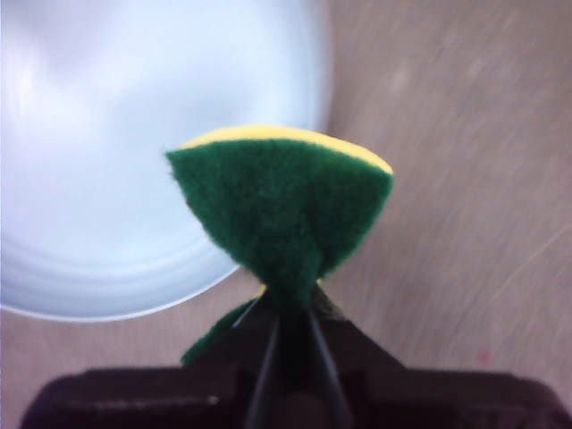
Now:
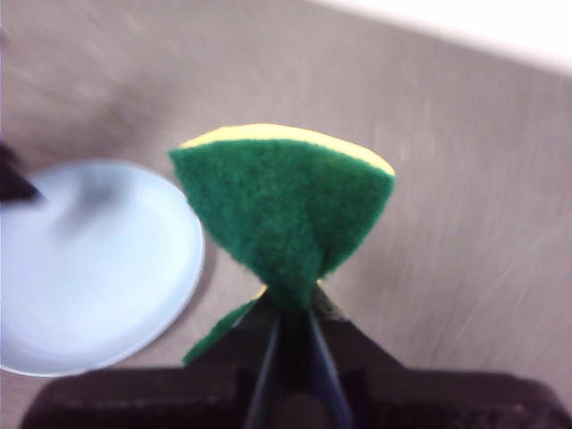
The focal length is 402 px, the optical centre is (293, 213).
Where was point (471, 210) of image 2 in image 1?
[532, 163]
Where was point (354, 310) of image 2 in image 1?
[390, 253]
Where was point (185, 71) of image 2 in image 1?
out of view
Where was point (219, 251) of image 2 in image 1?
hidden
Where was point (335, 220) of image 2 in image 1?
moved
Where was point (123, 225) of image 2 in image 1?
[140, 111]
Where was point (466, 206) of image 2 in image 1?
[527, 158]
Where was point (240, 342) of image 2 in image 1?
on the gripper
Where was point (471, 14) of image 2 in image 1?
out of view
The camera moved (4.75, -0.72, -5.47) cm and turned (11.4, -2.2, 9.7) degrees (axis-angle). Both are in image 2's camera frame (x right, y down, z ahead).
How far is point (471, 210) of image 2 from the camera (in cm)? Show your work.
In image 1: (532, 163)
Lens distortion: small
Corrected for the turn = (532, 163) rotated by (-11.4, 2.2, -9.7) degrees = (544, 201)
Parallax in x = 544 - 471 = 73 px
Pixels from centre = 544 - 293 = 251 px
Depth = (focal length * move right - pixels from centre * move ahead) / parallax = (402 * 4.75 - 251 * (-5.47)) / 73 = (1909.5 - (-1372.97)) / 73 = 3282.47 / 73 = 45.0 cm
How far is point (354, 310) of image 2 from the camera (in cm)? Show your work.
In image 1: (390, 253)
Lens distortion: small
Corrected for the turn = (390, 253) rotated by (-11.4, 2.2, -9.7) degrees = (423, 318)
Parallax in x = 423 - 354 = 69 px
Pixels from centre = 423 - 293 = 130 px
Depth = (focal length * move right - pixels from centre * move ahead) / parallax = (402 * 4.75 - 130 * (-5.47)) / 69 = (1909.5 - (-711.1)) / 69 = 2620.6 / 69 = 38.0 cm
